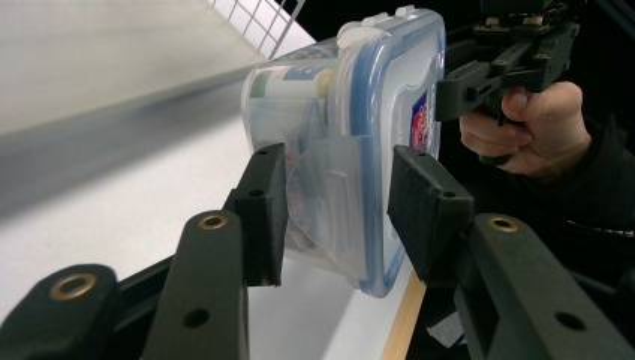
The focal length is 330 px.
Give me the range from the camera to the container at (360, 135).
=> approximately 10.4 centimeters
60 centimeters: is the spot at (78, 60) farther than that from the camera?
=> no
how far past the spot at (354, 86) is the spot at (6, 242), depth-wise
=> approximately 6.2 centimeters
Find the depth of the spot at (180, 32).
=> approximately 31.7 centimeters
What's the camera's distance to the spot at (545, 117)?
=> approximately 21.6 centimeters
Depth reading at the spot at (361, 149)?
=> approximately 10.6 centimeters
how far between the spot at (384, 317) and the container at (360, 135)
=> approximately 21.4 centimeters
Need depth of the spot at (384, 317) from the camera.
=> approximately 27.1 centimeters
